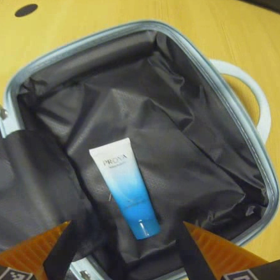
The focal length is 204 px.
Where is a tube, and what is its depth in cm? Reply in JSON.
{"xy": [125, 187], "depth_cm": 22.4}
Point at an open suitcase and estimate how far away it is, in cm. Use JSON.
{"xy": [261, 168], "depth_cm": 18.0}
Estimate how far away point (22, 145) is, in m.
0.182
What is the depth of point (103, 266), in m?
0.172
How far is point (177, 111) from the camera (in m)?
0.256
